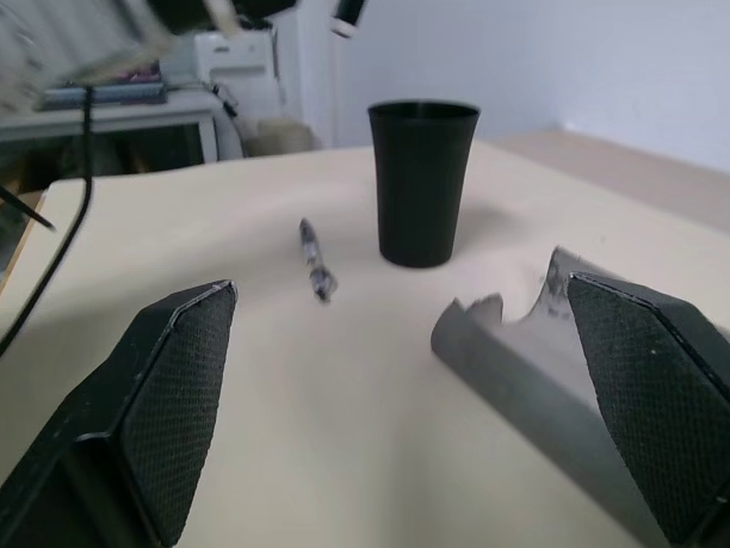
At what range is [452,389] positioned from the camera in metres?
0.253

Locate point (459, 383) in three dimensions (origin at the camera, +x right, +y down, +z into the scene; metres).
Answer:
(0.051, 0.059, 0.257)

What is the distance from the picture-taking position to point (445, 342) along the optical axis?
0.271 m

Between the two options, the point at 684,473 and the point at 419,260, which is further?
the point at 419,260

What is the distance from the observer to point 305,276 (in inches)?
14.29

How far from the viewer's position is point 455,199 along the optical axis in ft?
1.185

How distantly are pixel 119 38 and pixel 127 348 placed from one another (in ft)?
0.651

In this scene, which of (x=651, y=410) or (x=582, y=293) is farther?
(x=582, y=293)

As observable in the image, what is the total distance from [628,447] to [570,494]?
0.140 metres

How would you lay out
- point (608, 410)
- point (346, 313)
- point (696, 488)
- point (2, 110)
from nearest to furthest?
1. point (696, 488)
2. point (608, 410)
3. point (2, 110)
4. point (346, 313)

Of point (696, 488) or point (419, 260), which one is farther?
point (419, 260)

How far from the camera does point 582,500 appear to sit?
19.5 cm

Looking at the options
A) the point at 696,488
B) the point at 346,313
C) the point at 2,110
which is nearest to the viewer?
the point at 696,488

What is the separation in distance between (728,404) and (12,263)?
46.4cm

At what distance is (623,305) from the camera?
0.083 meters

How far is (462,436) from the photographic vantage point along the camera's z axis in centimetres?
22.6

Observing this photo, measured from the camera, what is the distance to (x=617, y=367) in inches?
3.29

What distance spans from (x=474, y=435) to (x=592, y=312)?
150 millimetres

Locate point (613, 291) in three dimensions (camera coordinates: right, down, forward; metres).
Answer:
(0.045, 0.003, 0.086)

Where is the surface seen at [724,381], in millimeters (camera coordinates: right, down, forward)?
(47, 14, 62)

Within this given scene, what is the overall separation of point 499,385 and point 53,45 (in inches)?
10.34

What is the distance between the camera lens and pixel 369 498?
19.6 cm

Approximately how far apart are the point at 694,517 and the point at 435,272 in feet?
0.997
